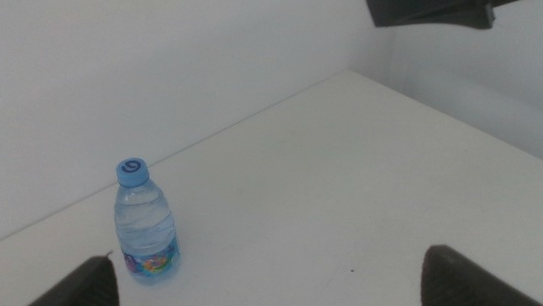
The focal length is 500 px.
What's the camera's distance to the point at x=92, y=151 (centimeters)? approx. 68.6 cm
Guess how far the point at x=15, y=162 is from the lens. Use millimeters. approx. 620 mm
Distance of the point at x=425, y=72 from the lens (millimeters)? approx. 1059 mm
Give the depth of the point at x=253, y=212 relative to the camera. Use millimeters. approx. 677 mm
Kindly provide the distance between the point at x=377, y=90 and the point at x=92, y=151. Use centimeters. approx. 49.2 cm
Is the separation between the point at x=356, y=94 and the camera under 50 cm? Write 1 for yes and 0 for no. 0
